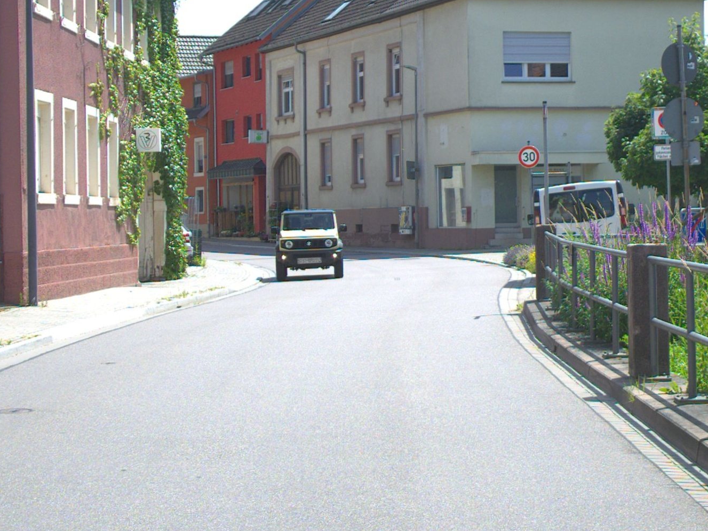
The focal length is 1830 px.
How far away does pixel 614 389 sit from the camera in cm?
1561

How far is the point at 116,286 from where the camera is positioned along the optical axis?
3524cm

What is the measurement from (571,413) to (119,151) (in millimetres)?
23120

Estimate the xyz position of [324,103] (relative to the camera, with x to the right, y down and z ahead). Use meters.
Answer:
(-1.25, -6.76, 76.61)

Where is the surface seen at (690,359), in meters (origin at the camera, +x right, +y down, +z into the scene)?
(2.91, 0.81, 15.84)

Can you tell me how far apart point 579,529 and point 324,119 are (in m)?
68.3

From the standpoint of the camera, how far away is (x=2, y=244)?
95.3 ft

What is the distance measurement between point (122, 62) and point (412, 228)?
33.2m

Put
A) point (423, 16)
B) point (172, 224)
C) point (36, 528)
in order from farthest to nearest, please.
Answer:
point (423, 16)
point (172, 224)
point (36, 528)

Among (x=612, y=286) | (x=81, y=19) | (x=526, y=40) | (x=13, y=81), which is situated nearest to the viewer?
(x=612, y=286)

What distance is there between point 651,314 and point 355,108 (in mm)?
58735

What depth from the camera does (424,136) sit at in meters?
67.2

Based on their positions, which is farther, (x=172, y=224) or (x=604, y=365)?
(x=172, y=224)

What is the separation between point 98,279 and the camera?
110 feet

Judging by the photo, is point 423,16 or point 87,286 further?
point 423,16

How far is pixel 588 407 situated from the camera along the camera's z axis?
14.1 meters

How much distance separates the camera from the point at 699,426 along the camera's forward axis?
1189cm

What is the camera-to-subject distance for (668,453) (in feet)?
37.8

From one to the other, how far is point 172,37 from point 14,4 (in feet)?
42.0

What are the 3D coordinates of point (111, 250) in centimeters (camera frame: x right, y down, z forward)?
(-461, -29, 3474)

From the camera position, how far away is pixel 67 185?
3121 cm

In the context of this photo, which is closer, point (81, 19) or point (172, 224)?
point (81, 19)

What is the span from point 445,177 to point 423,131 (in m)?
2.37
